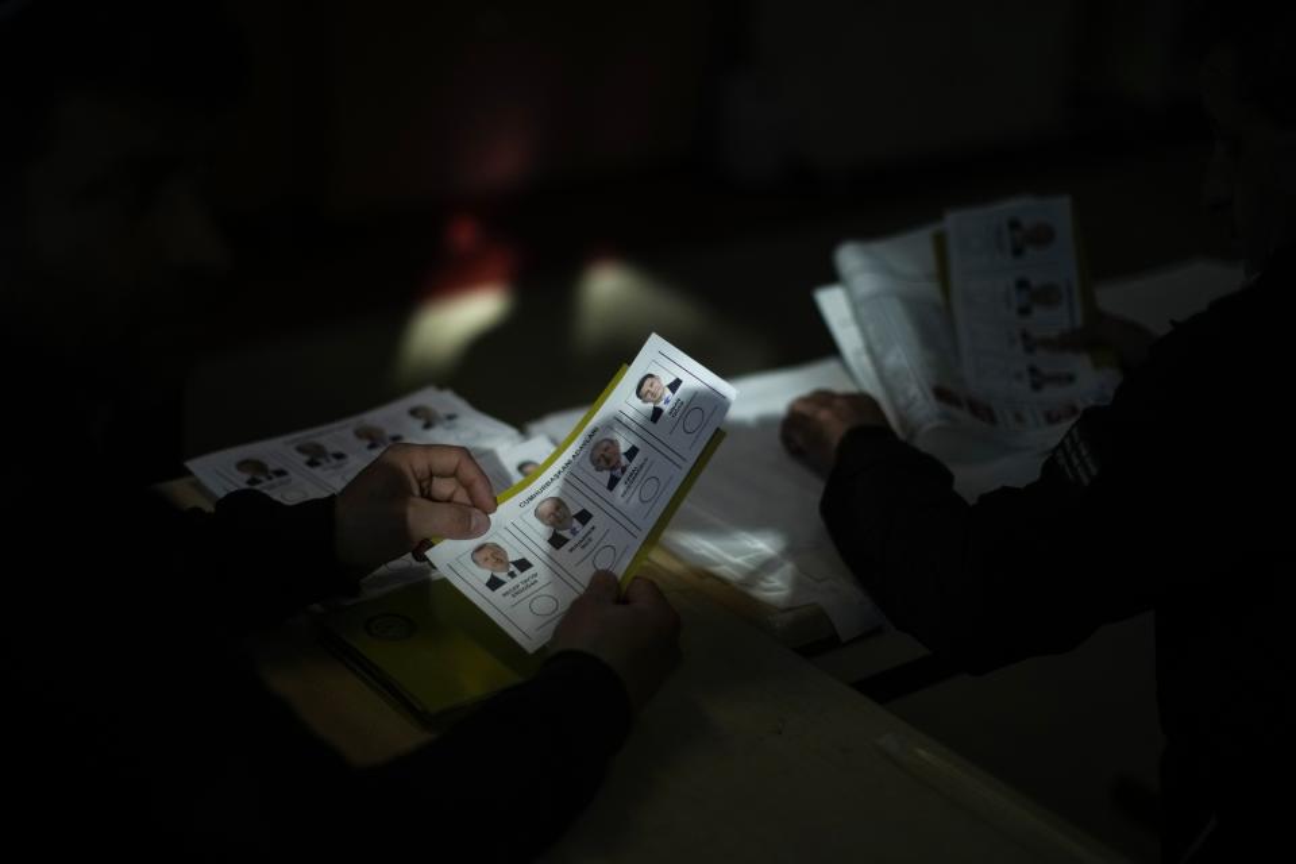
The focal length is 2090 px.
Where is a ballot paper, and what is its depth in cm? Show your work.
Position in the image: (353, 452)
Edge pixels: (201, 482), (550, 442)
Apparent size = sqrt((550 - 201)**2 + (482 - 442)**2) = 351 px
Real size ~ 24.9 cm
Distance from the camera = focal length * real size / apparent size = 2090 * 24.9 / 351 = 148.3 cm
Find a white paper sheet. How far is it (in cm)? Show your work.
Position in the image: (590, 496)
Edge pixels: (485, 612), (706, 369)
Apparent size = sqrt((706 - 485)**2 + (612 - 369)**2) = 328 px
Real size ~ 20.1 cm
Distance from the camera = focal length * real size / apparent size = 2090 * 20.1 / 328 = 128.1 cm
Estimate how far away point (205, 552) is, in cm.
127.8
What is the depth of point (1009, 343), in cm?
166.5
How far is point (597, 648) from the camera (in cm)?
119.4
